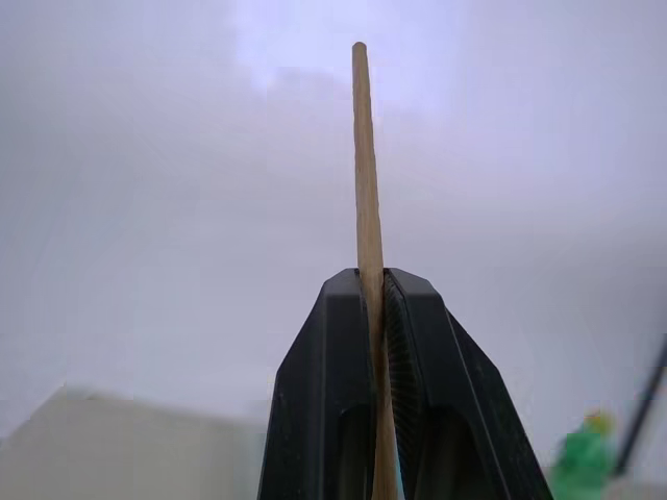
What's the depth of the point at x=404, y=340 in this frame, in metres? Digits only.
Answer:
0.070
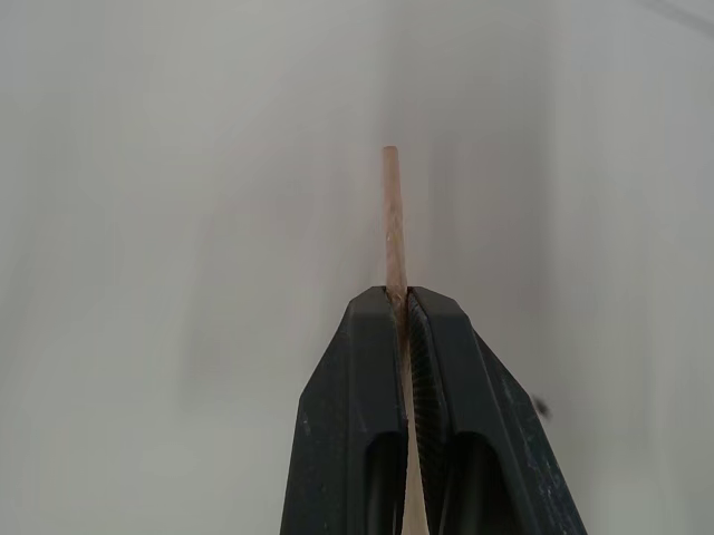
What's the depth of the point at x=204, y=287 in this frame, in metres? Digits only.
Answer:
0.107
